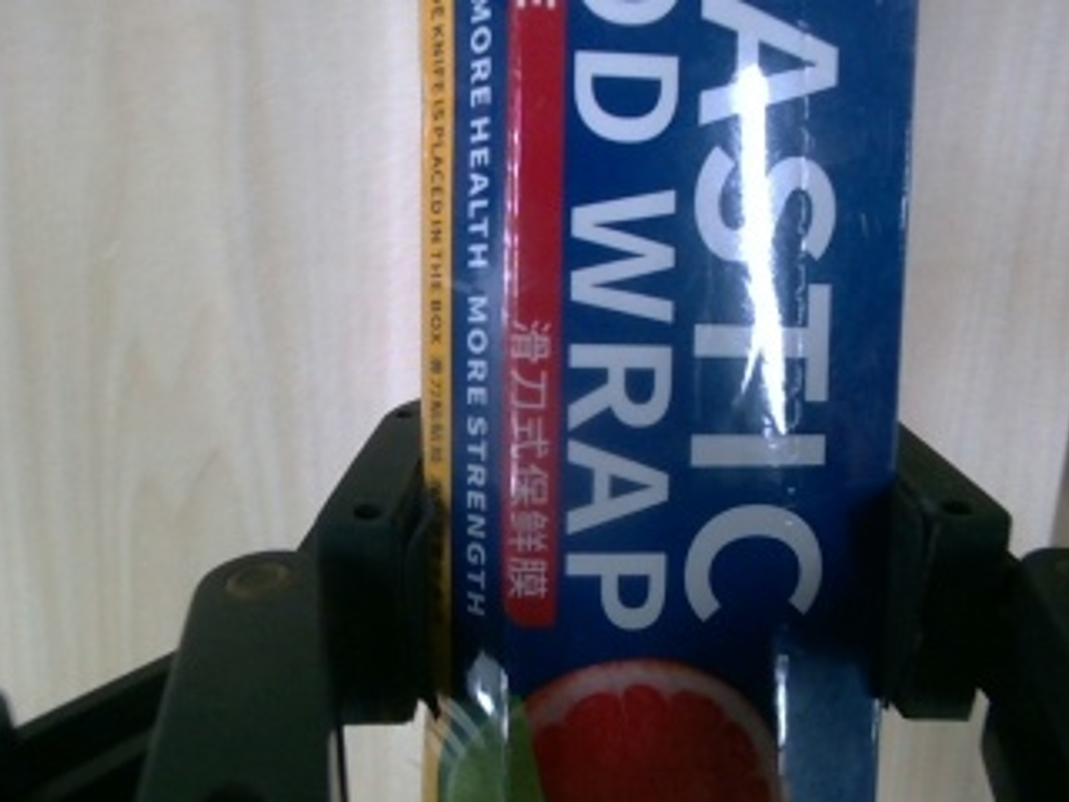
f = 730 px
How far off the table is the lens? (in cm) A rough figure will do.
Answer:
20 centimeters
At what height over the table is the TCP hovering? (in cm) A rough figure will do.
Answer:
9 centimeters
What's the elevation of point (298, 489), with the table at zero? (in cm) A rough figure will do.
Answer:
0 centimeters
